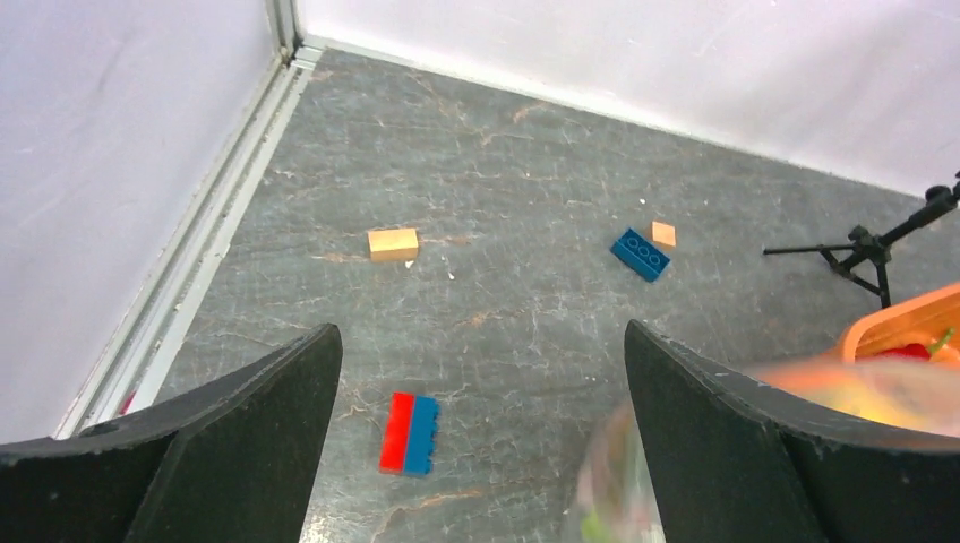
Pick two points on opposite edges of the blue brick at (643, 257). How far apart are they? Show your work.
Real size ≈ 6.3 cm
Endpoints: (619, 238), (662, 272)
Size in pixels = √((662 − 619)² + (272 − 238)²) = 55 px
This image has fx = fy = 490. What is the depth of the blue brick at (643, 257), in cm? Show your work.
Distance from the camera = focal length × real size ÷ size in pixels = 490 × 6.3 ÷ 55 = 56.1 cm
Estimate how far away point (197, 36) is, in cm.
50.4
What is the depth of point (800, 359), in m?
0.570
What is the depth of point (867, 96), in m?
0.677
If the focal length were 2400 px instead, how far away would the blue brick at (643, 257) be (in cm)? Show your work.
Distance from the camera = focal length × real size ÷ size in pixels = 2400 × 6.3 ÷ 55 = 274.9 cm
